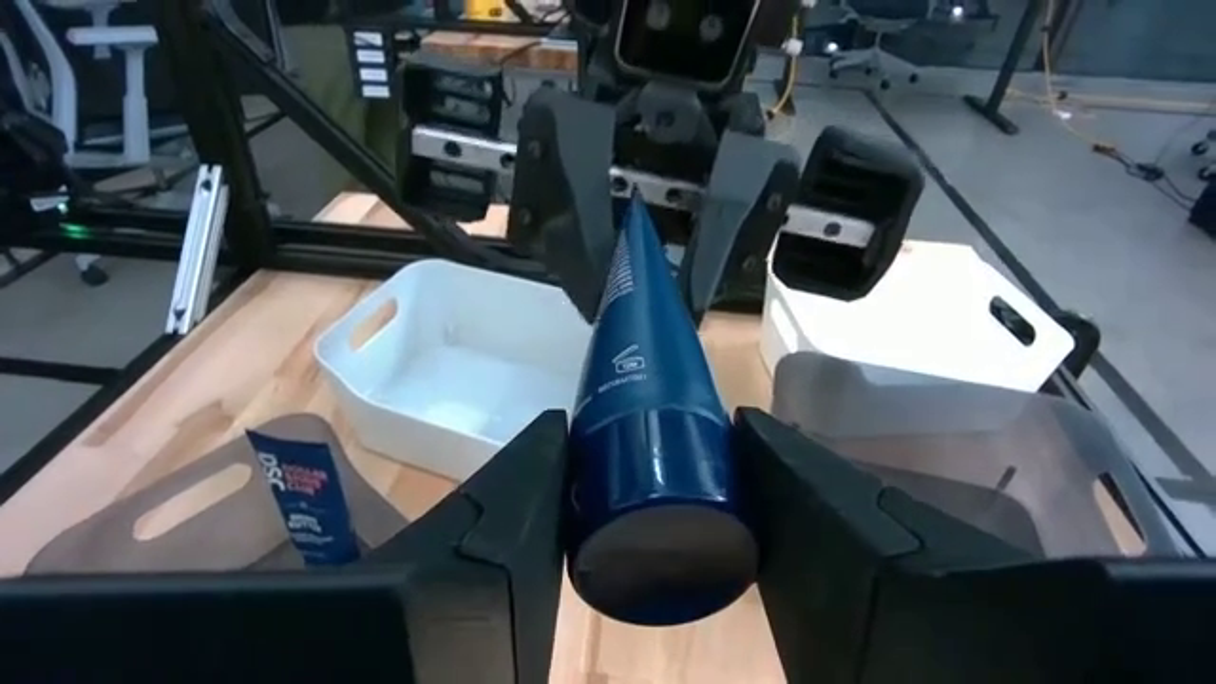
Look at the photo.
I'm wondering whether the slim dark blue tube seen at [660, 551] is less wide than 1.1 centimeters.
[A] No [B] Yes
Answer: [A]
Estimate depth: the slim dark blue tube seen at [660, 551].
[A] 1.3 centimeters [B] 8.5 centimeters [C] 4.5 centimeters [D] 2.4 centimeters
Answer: [B]
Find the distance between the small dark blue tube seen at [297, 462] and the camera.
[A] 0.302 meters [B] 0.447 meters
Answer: [A]
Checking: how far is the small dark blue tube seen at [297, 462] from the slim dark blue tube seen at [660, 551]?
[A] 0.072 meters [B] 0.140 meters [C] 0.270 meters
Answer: [C]
